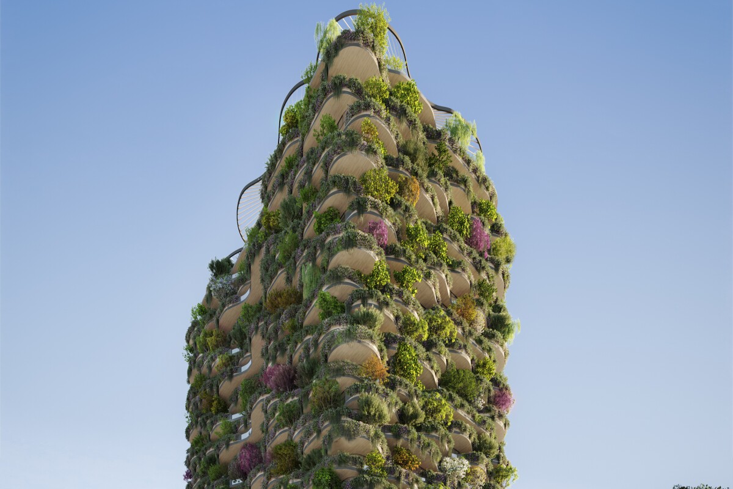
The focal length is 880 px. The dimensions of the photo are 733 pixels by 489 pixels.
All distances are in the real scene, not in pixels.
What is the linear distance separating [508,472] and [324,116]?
2276 centimetres

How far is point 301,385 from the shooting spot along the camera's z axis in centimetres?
4438

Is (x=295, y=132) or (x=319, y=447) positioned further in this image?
(x=295, y=132)

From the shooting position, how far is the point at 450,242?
52.8 metres

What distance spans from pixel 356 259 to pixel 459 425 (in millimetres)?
10099

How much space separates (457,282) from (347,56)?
15.1m

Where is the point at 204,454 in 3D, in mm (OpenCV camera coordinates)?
(-10467, 13542, 56688)

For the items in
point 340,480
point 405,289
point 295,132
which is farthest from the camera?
point 295,132

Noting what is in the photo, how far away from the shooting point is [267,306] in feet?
168

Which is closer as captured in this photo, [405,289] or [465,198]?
[405,289]

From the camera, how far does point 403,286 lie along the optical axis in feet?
152

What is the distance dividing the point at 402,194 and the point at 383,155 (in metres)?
2.45

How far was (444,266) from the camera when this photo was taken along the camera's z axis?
5044 cm

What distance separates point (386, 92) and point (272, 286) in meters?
13.4

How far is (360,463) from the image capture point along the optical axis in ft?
128

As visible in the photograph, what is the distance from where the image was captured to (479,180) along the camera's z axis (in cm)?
6022

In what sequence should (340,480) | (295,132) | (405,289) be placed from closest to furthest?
(340,480), (405,289), (295,132)

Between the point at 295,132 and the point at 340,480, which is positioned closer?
the point at 340,480

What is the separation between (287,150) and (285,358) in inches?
639

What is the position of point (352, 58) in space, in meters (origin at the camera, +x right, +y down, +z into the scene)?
(-0.86, -11.20, 52.91)

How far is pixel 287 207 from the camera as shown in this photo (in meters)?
53.2

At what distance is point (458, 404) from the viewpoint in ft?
153

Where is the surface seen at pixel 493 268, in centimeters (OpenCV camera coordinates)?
(842, 160, 5809)
